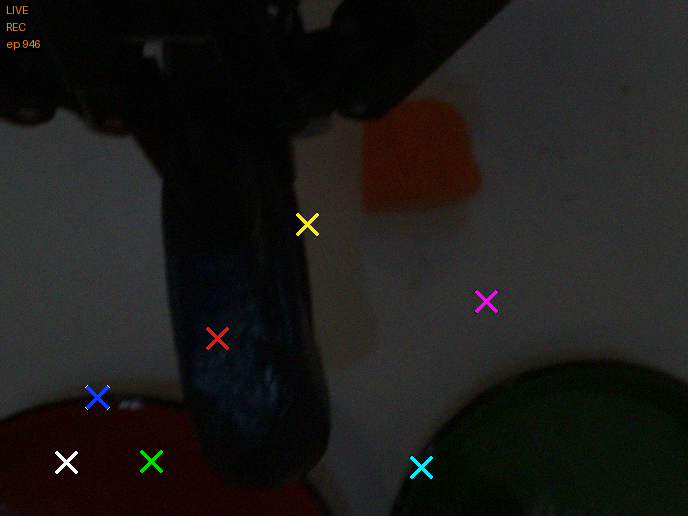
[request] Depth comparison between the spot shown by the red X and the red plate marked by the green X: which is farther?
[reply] red plate marked by the green X
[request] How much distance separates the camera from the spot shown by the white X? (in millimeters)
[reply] 340
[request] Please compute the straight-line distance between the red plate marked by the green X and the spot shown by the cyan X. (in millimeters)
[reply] 144
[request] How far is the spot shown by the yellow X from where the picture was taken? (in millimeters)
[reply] 353
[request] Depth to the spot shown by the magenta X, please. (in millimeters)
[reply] 366
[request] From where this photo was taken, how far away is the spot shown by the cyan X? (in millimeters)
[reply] 348
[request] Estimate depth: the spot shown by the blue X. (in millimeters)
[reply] 322
